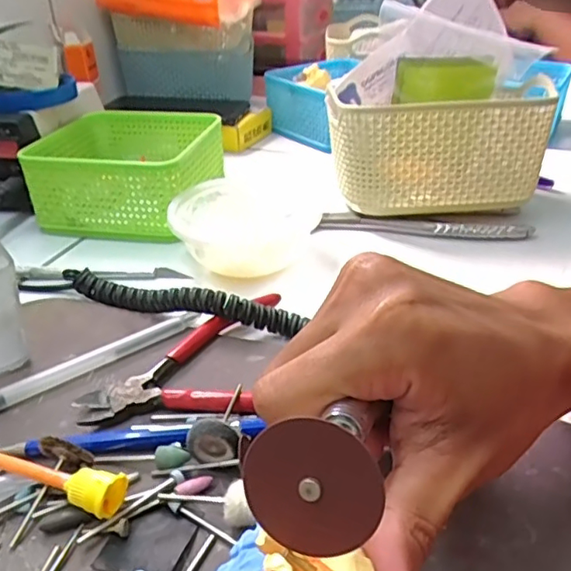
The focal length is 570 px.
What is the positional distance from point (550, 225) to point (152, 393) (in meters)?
0.329

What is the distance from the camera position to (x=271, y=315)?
1.079 feet

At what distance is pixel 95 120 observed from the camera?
51.9 cm

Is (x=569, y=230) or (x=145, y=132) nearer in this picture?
(x=569, y=230)

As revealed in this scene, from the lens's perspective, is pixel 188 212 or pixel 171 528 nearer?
pixel 171 528

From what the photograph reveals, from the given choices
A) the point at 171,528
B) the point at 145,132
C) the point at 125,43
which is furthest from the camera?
the point at 125,43

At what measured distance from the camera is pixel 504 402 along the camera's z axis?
0.587 feet

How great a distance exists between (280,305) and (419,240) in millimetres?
134

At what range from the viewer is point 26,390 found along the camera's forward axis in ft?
0.955

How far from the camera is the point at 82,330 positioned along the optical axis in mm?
342

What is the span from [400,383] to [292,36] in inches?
30.18

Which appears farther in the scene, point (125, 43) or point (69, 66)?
point (125, 43)

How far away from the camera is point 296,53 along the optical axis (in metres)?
0.844

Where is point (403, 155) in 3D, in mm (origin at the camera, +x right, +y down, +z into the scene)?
(85, -94, 410)

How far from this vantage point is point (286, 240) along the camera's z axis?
16.25 inches

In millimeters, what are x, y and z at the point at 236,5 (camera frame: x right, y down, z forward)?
(-53, -300, 610)

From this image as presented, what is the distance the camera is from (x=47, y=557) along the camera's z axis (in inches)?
8.52

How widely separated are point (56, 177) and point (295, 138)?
0.935 feet

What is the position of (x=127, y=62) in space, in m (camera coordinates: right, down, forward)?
(-0.191, -0.270, 0.689)

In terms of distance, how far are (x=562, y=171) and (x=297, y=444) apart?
0.600 metres

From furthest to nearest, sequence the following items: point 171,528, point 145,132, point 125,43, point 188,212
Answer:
1. point 125,43
2. point 145,132
3. point 188,212
4. point 171,528

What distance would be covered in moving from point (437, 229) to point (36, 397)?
29.9cm

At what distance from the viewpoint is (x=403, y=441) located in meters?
0.177
